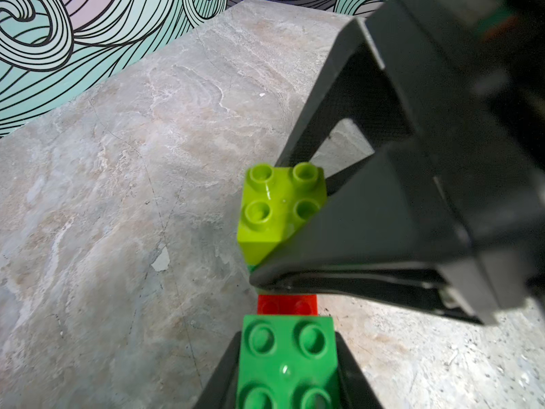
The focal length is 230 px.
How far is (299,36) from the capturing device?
43.9 cm

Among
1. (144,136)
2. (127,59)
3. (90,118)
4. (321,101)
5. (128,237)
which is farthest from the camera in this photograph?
(127,59)

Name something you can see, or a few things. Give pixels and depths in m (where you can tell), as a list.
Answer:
- red brick [287, 305]
- dark green brick [285, 353]: 0.069 m

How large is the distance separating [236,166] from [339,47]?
7.90 inches

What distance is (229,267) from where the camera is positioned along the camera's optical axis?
0.197 metres

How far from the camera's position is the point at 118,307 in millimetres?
187

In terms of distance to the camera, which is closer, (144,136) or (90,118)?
(144,136)

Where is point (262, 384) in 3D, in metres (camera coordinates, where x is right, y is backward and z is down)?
(-0.003, -0.066, 0.049)

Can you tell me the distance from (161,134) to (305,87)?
0.208 meters

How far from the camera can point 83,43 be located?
0.395 metres

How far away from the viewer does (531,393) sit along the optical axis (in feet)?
0.433

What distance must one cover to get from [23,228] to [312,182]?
30.4cm

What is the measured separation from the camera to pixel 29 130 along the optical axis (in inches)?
12.95

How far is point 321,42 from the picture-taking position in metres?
0.420

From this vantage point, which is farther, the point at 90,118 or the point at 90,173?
the point at 90,118

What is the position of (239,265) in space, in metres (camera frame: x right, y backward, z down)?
(-0.027, -0.197, 0.049)

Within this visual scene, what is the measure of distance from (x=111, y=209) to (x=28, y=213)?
87 millimetres

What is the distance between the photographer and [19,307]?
0.194 meters
